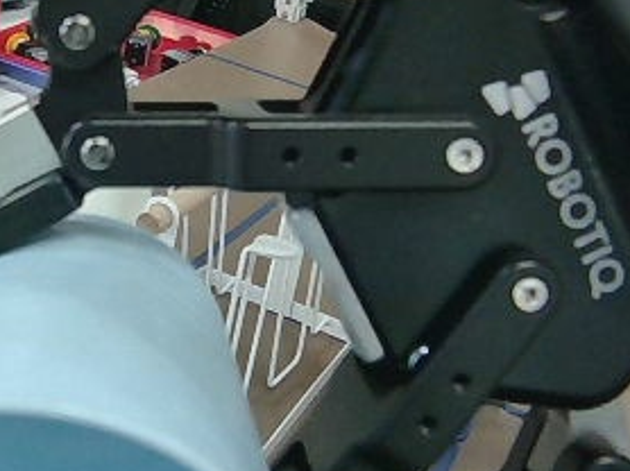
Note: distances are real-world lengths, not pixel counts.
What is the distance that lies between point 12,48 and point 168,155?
119.8 cm

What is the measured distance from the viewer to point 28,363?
135 millimetres

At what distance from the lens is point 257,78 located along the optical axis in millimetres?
1230

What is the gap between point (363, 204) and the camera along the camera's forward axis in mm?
172

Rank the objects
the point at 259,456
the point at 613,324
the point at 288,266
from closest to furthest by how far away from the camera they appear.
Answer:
the point at 259,456 → the point at 613,324 → the point at 288,266

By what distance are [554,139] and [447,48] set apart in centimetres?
2.3

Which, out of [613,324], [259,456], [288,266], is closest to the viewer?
[259,456]

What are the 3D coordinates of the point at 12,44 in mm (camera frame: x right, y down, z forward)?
(-383, -244, 1298)

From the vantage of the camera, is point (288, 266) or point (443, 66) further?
point (288, 266)

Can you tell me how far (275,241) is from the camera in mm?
721

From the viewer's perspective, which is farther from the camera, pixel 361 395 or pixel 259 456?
pixel 361 395

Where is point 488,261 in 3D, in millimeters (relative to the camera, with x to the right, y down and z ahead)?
(28, 4, 177)

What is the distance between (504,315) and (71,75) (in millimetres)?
80

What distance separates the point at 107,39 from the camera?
16.0cm

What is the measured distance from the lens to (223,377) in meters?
0.170

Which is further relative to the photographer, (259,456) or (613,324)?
(613,324)

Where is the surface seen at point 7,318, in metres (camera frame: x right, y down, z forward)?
(-0.045, 0.012, 0.149)

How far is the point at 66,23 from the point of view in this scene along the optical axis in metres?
0.159

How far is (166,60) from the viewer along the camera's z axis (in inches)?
53.81

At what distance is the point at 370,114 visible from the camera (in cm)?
16.9
